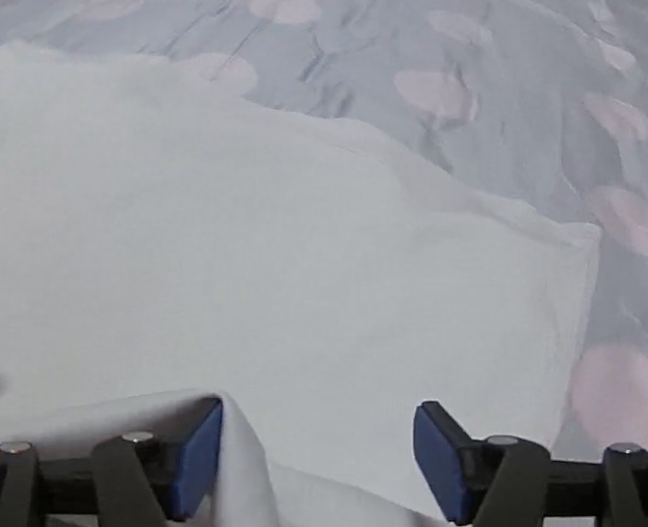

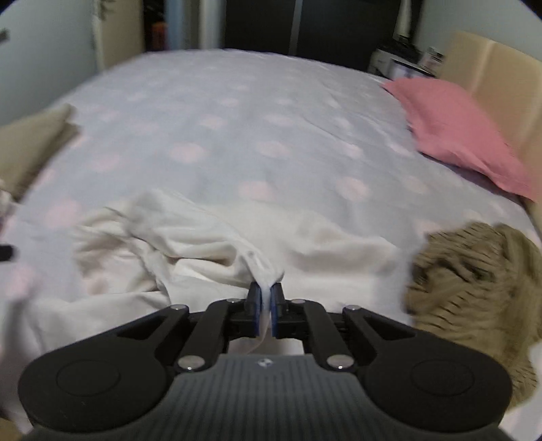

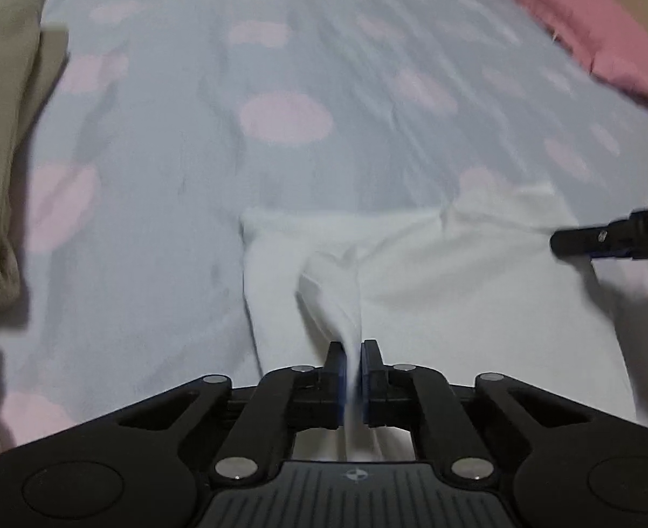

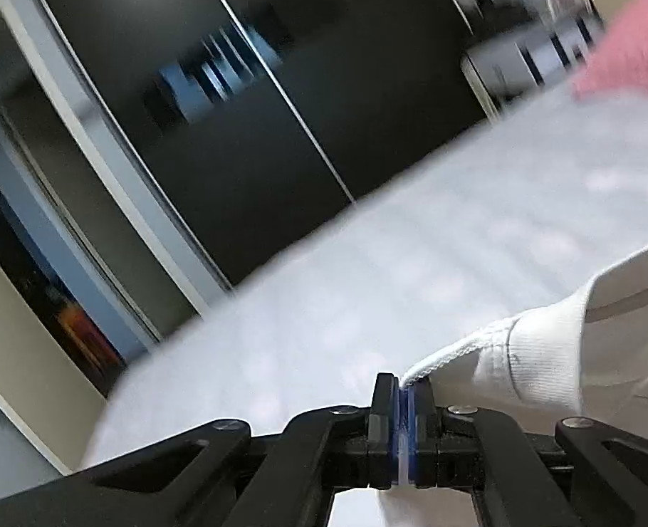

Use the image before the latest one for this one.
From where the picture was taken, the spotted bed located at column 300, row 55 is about 362 millimeters away.
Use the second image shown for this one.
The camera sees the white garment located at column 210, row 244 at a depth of 172 millimeters.
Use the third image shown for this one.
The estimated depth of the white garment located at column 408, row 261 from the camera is 206 millimeters.
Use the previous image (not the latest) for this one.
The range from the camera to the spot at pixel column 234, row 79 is 314 millimeters.
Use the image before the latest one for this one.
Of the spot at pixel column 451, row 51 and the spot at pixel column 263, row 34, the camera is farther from the spot at pixel column 451, row 51.
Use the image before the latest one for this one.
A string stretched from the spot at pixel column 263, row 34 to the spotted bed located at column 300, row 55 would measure 57 millimeters.
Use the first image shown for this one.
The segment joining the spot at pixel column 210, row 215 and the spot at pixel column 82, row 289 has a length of 83 millimeters.
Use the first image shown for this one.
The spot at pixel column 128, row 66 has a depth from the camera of 393 millimeters.
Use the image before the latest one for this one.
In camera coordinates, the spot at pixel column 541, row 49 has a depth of 645 millimeters.
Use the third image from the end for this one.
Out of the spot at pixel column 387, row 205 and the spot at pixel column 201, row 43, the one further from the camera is the spot at pixel column 201, row 43.
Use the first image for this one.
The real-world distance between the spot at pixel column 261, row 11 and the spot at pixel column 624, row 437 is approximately 462 millimeters.
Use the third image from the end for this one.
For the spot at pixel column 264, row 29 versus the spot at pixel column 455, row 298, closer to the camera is the spot at pixel column 455, row 298.
